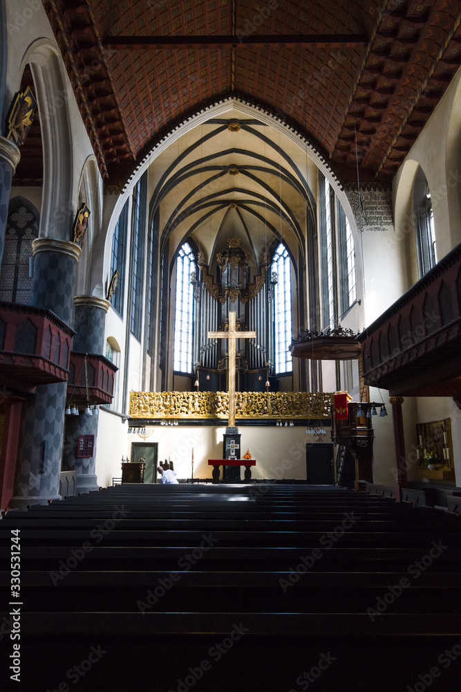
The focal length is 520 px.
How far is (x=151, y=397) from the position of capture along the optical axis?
17.9 metres

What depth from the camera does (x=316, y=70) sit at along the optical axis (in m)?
12.7

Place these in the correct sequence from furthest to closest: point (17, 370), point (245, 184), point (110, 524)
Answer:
1. point (245, 184)
2. point (17, 370)
3. point (110, 524)

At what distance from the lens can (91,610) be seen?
2793mm

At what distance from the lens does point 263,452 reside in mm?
17656

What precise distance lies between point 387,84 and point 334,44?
1.51 meters

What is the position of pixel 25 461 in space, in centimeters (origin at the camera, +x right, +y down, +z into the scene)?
(-361, 203, 907)

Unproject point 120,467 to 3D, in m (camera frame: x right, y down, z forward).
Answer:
(-3.44, 3.79, 16.14)

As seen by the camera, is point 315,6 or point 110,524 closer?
point 110,524

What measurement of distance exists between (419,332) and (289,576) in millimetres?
5820

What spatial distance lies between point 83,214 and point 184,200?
1308 centimetres

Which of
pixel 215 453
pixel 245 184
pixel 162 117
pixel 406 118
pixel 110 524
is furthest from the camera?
pixel 245 184

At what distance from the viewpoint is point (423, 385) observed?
28.0ft

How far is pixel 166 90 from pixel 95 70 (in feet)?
9.01

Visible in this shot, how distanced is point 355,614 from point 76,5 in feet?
36.1

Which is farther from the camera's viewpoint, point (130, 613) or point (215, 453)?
point (215, 453)

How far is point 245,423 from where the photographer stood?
17.9 m

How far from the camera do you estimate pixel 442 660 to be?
215cm

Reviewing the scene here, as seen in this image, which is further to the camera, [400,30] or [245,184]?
[245,184]

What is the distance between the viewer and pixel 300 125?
49.0ft

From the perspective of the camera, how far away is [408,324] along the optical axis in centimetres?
834

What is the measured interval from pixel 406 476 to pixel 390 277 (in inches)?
210

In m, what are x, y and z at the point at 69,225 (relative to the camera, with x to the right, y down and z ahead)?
(-3.39, -2.53, 10.87)
